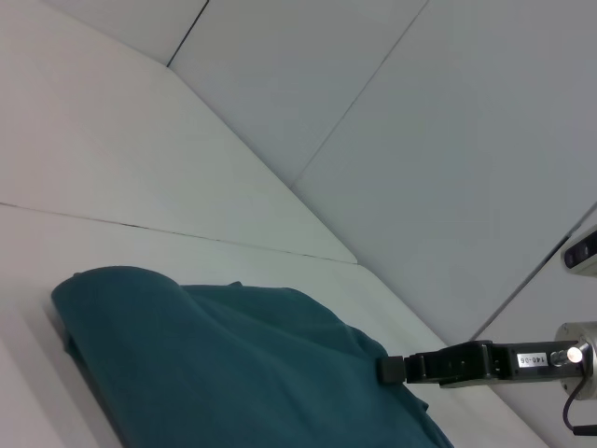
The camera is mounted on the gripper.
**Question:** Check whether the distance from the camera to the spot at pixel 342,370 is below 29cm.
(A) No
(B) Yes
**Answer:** A

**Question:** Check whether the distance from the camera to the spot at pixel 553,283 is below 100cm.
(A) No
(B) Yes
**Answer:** B

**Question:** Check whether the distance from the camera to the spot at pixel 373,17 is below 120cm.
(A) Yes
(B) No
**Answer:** A

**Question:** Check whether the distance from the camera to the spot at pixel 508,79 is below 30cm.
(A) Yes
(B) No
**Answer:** B

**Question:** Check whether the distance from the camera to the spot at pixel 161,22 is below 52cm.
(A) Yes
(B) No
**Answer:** B

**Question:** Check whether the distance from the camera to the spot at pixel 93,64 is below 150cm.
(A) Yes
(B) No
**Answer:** A

